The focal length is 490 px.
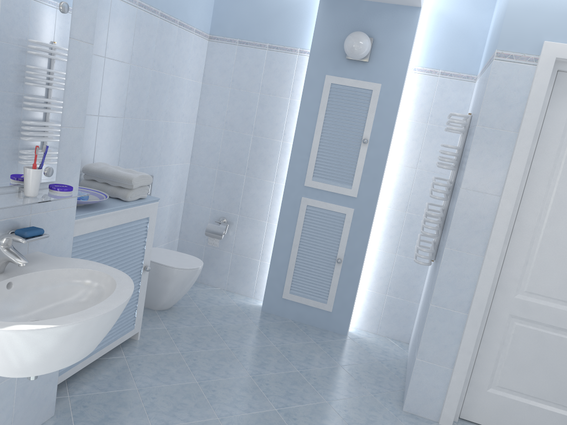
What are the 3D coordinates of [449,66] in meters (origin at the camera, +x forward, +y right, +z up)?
(3.47, 1.17, 1.03)

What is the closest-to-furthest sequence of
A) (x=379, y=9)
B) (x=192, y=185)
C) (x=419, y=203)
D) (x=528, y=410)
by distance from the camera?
(x=528, y=410)
(x=379, y=9)
(x=419, y=203)
(x=192, y=185)

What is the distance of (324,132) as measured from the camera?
11.7ft

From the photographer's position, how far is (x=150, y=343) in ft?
10.1

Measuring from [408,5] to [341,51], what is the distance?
523mm

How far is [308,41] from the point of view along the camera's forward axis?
372cm

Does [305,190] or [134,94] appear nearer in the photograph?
[134,94]

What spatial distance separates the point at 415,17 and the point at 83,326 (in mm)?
2880

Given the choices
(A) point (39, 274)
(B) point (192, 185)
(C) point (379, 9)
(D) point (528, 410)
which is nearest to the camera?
(A) point (39, 274)

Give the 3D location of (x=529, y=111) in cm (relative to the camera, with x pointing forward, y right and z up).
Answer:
(245, 123, 50)

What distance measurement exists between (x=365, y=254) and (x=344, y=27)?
1.62m

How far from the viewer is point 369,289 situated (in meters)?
3.84

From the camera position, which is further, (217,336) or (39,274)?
(217,336)

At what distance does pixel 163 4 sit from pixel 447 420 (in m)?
3.10

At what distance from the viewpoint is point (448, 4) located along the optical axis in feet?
11.2

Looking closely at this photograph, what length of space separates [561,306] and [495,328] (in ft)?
1.18

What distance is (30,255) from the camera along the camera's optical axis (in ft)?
6.11

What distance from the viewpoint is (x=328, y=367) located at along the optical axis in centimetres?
320

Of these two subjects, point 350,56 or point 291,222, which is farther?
point 291,222

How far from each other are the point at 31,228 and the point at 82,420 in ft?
3.37

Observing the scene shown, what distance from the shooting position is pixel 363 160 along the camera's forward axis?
3.52m

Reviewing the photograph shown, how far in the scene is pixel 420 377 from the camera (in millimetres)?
2806

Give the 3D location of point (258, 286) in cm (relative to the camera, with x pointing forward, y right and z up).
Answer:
(411, -21, -62)
